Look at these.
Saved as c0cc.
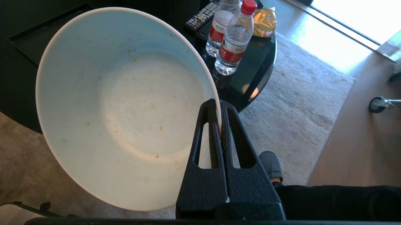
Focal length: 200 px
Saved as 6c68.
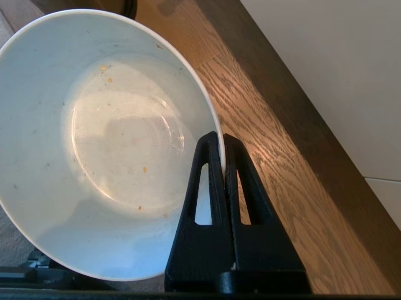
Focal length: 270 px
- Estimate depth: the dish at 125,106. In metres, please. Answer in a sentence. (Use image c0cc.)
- I'd estimate 0.170 m.
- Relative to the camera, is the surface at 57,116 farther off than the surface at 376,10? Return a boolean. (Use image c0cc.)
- false
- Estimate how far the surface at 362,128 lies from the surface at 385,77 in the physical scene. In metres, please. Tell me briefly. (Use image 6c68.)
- Best guess: 0.129 m.
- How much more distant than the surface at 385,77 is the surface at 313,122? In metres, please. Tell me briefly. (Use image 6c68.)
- Just about 0.322 m.
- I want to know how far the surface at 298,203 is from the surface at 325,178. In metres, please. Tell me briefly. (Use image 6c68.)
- roughly 0.089 m
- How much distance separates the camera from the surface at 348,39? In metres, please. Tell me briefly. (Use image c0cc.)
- 1.521 m, roughly.
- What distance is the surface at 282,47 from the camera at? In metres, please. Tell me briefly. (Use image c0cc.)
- Looks like 1.361 m.
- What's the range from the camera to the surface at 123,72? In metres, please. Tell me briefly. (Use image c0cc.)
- About 0.162 m.
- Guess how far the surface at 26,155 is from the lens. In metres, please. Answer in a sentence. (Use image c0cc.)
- The depth is 0.813 m.
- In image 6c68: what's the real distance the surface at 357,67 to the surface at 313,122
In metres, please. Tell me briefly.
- Straight line: 0.296 m.
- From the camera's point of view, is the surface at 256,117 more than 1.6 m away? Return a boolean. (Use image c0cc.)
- false
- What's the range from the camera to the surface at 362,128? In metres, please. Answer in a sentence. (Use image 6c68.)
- The surface at 362,128 sits about 0.448 m away.
